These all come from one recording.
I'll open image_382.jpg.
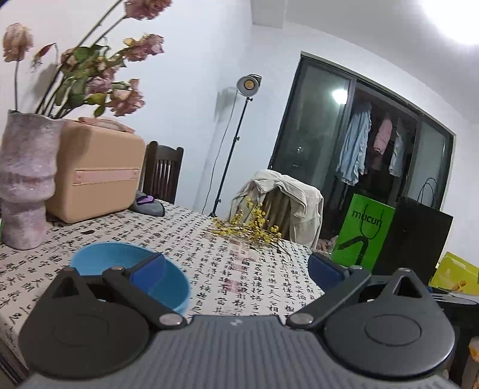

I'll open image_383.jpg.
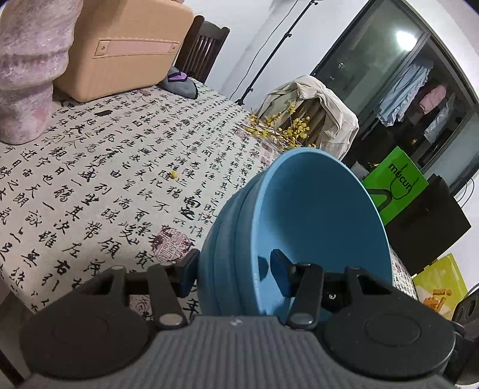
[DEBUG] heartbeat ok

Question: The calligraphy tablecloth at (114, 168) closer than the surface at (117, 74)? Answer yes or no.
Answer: yes

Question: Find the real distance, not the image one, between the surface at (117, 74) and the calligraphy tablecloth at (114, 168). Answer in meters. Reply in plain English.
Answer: Looks like 0.23 meters.

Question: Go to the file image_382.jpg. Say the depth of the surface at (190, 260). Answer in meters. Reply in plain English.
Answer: Its depth is about 0.51 meters.

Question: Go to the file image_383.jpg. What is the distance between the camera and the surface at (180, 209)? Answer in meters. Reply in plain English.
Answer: 0.32 meters from the camera.

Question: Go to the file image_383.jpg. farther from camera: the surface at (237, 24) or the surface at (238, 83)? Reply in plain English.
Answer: the surface at (238, 83)

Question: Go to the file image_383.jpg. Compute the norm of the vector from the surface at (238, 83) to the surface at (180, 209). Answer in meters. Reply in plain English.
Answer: Looks like 1.80 meters.

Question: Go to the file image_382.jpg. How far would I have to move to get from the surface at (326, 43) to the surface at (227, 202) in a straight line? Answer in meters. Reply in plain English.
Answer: ~2.13 meters

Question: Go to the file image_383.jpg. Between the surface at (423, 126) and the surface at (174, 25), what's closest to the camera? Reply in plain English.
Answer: The surface at (174, 25) is in front.

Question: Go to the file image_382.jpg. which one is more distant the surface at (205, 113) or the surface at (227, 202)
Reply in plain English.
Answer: That would be the surface at (227, 202).

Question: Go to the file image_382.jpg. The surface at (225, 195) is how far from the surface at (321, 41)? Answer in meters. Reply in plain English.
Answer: About 2.07 meters, straight-line.

